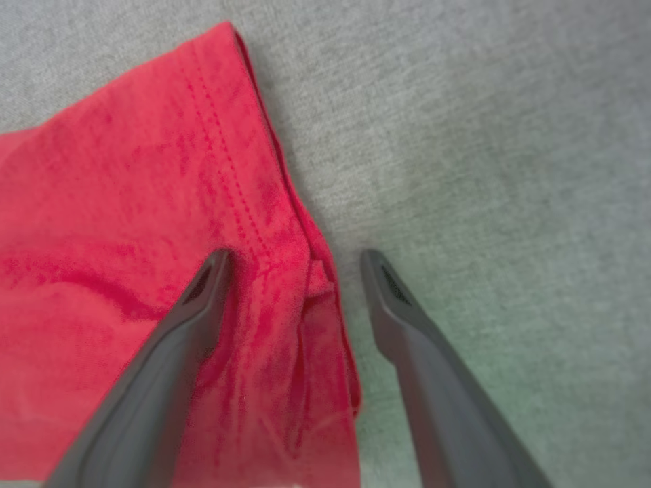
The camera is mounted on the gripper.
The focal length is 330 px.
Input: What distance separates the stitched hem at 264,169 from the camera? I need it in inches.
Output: The camera is 3.7 in from the stitched hem at 264,169.
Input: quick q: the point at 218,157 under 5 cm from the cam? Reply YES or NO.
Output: NO
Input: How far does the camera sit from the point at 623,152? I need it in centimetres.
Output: 8.5 cm, roughly.
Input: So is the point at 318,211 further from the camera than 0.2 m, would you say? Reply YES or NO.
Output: NO
